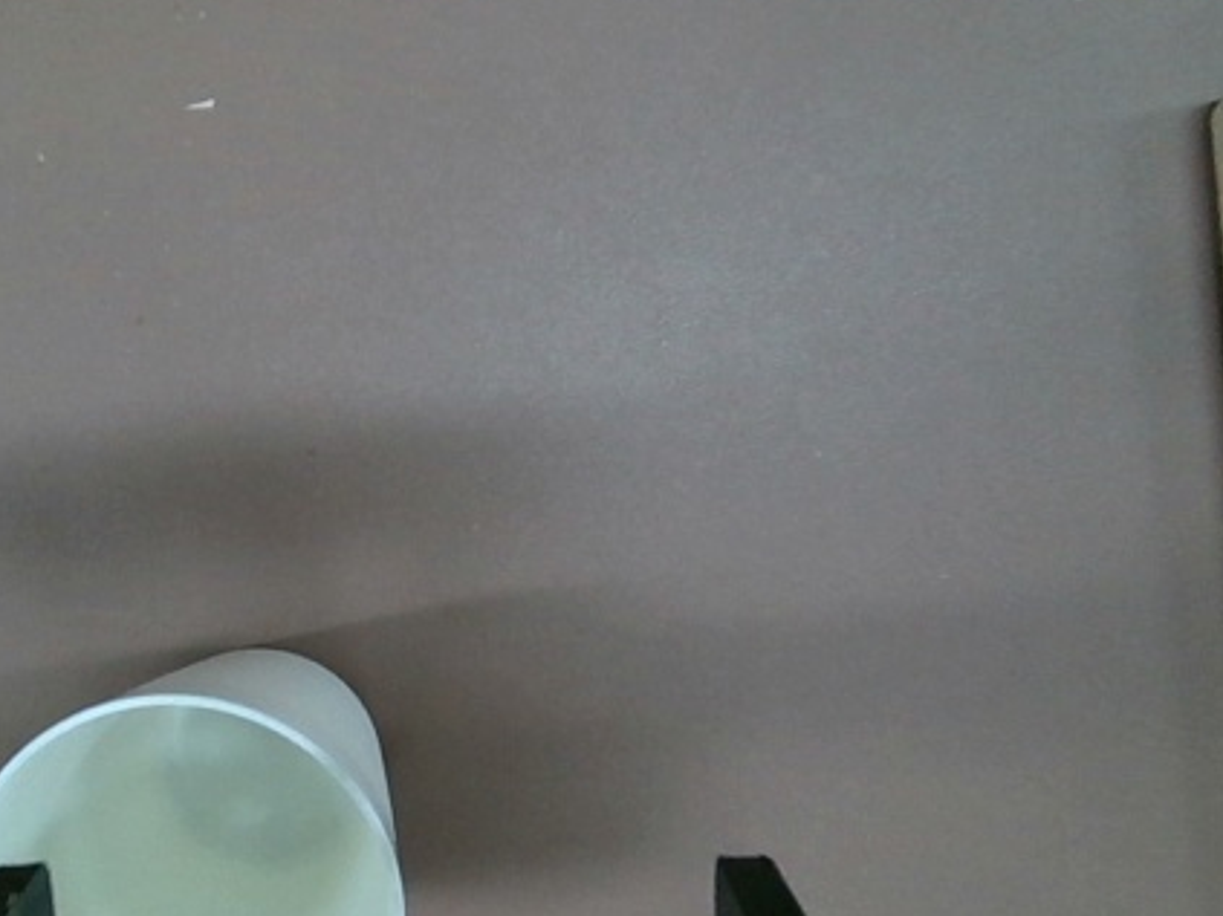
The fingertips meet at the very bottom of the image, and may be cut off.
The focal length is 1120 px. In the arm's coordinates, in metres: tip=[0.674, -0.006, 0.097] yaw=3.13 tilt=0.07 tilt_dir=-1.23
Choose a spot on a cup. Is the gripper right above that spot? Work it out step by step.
Cup: pixel (203, 813)
Spot straight below the gripper: (396, 815)
Error right in the image ≈ -0.052 m
Error up in the image ≈ -0.026 m
Image right, in the arm's axes = (cos(yaw), sin(yaw)) = (cos(3.13), sin(3.13)) = (-1.000, 0.012)
Image up, in the arm's axes = (-sin(yaw), cos(yaw)) = (-0.012, -1.000)
Move = error right · image right + error up · image up = -0.052 · (-1.000, 0.012) + (-0.026) · (-0.012, -1.000) = (0.052, 0.025) m
Goal = tip + move = (0.674, -0.006) + (0.052, 0.025) = (0.726, 0.019) m
Distance to move = √(0.052² + 0.025²) = 0.058 m
Lined up (within 0.02 m)? 0.058 ≥ 0.02, so no
